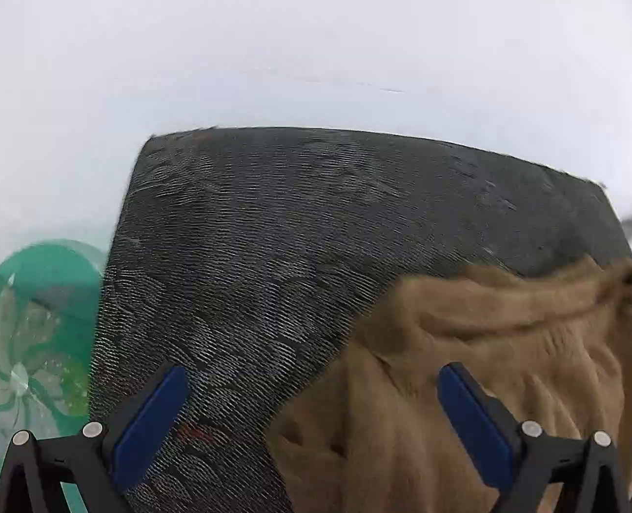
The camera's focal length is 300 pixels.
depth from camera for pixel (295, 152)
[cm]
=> 27.8 cm.
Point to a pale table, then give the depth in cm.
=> (317, 43), 20.7 cm
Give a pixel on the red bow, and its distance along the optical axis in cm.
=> I don't see a red bow.
